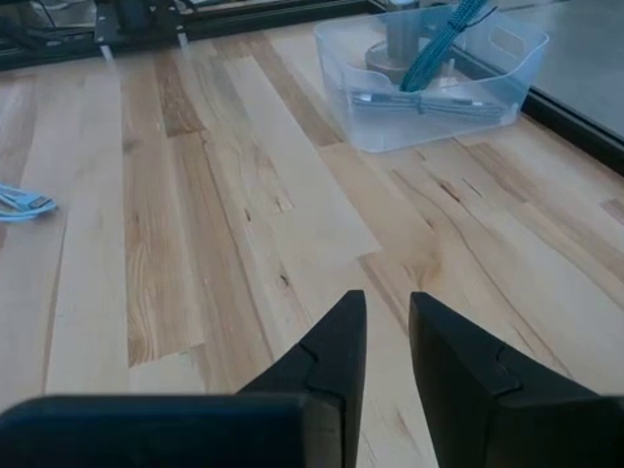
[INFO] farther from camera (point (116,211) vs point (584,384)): point (116,211)
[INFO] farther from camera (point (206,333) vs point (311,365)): point (206,333)
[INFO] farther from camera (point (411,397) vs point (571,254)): point (571,254)
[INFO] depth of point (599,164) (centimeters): 34
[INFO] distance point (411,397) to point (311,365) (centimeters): 17
